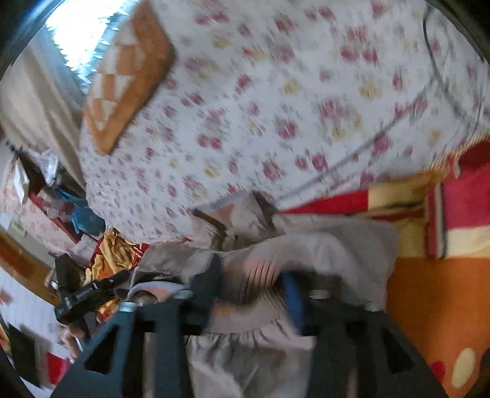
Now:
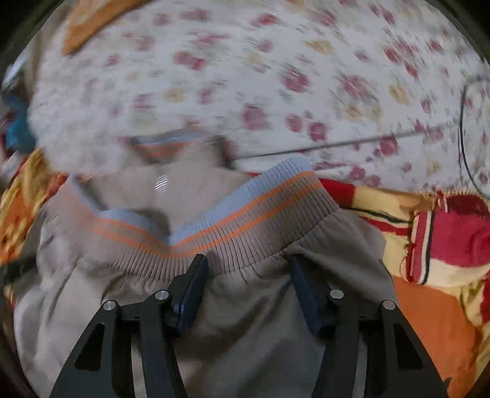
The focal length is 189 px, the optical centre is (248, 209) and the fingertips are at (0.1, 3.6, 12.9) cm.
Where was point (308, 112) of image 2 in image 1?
[307, 150]
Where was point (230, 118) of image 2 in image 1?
[256, 177]
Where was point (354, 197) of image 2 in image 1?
[368, 200]
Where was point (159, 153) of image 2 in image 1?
[219, 217]
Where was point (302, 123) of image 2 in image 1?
[306, 161]
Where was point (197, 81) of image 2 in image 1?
[222, 156]
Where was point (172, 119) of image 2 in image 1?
[217, 190]
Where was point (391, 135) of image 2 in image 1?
[378, 133]
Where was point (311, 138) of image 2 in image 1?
[317, 170]
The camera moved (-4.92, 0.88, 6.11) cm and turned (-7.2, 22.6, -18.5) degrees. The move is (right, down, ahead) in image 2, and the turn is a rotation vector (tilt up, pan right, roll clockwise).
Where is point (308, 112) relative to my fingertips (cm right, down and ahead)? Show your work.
Match in image 1: (307, 150)
Lens distortion: large, but it mostly cancels out here
With the camera's turn undone = (307, 150) rotated by (7.2, -22.6, 18.5) degrees = (252, 137)
Disparity in x = 252 - 308 = -56 px
Pixels from centre = 252 - 248 = 4 px
Depth = (focal length * move right - pixels from centre * move ahead) / disparity = (189 * (-4.92) - 4 * 6.11) / (-56) = (-929.88 - 24.44) / (-56) = -954.32 / (-56) = 17.0 cm
Right of the camera ≈ 6.3 cm
Down from the camera ≈ -10.1 cm
Offset = (right, down, depth) - fingertips = (6.3, -10.1, 17.0) - (0.1, 3.6, 12.9) = (6.2, -13.7, 4.1) cm
Between the fingers? no
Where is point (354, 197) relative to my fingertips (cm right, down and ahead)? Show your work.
Match in image 1: (368, 200)
Lens distortion: too large to triangulate
Estimated depth ≈ 17.9 cm
Right of the camera ≈ 11.3 cm
Down from the camera ≈ -1.3 cm
Offset = (right, down, depth) - fingertips = (11.3, -1.3, 17.9) - (0.1, 3.6, 12.9) = (11.2, -4.9, 5.0) cm
Between the fingers? no
